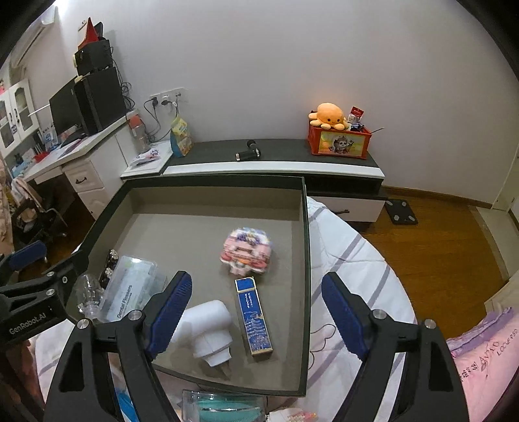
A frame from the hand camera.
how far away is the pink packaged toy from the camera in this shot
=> Approximately 20.9cm.
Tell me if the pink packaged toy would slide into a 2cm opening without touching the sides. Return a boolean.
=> false
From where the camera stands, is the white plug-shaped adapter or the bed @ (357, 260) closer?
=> It looks like the white plug-shaped adapter is nearer.
